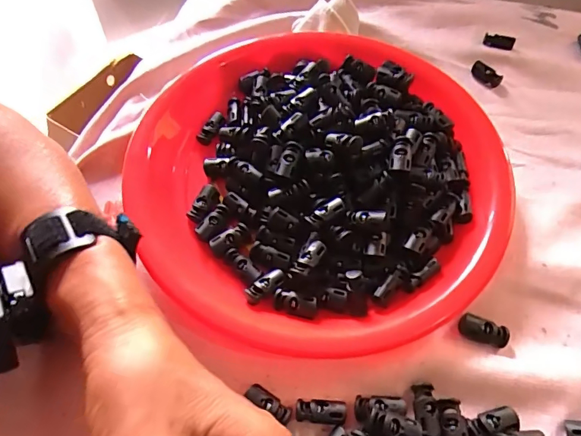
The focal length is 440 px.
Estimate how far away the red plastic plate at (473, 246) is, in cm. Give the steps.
Opposite edges: (121, 195), (514, 195)
Physical span ~ 27.8 cm
Apparent span = 514 - 121 = 393 px
Distance = focal length * physical span / apparent span = 440 * 27.8 / 393 = 31.1 cm
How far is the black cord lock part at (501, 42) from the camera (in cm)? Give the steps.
Opposite edges: (483, 38), (514, 45)
Physical span ~ 3.0 cm
Apparent span = sqrt((514 - 483)**2 + (45 - 38)**2) = 32 px
Distance = focal length * physical span / apparent span = 440 * 3.0 / 32 = 41.2 cm
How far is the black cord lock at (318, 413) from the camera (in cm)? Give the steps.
Opposite edges: (295, 409), (346, 414)
Physical span ~ 2.8 cm
Apparent span = sqrt((346 - 295)**2 + (414 - 409)**2) = 51 px
Distance = focal length * physical span / apparent span = 440 * 2.8 / 51 = 24.2 cm
